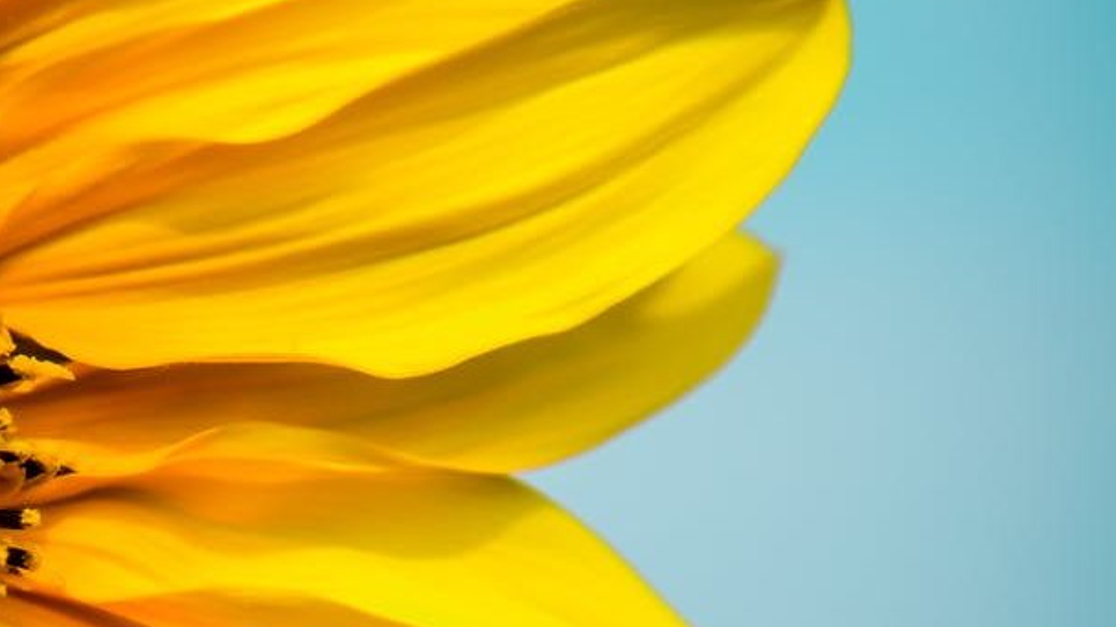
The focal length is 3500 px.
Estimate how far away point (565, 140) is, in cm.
26.3
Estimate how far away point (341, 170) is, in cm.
26.3
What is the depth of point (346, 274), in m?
0.264
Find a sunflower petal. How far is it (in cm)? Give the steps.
Pixel: (445, 195)
Edge pixels: (19, 320), (842, 70)
Apparent size = √((842 − 19)² + (320 − 70)²) = 860 px
Real size ≈ 6.5 cm
Depth = focal length × real size / apparent size = 3500 × 6.5 / 860 = 26.5 cm
